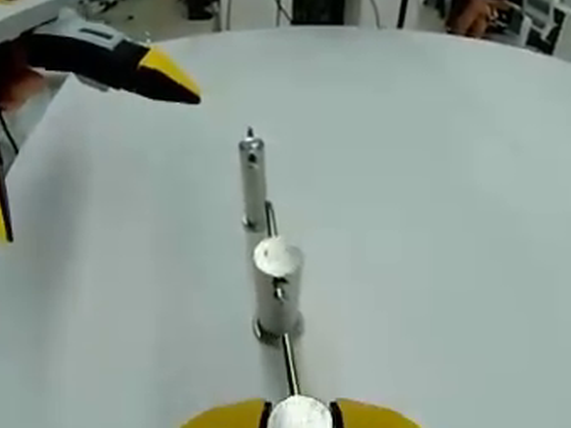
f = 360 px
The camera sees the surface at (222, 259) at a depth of 21.5 cm.
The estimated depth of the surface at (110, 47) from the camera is 19.0 cm.
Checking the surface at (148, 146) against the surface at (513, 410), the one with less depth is the surface at (513, 410).
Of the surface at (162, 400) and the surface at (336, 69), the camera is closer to the surface at (162, 400).
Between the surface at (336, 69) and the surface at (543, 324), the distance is 35.1 cm.
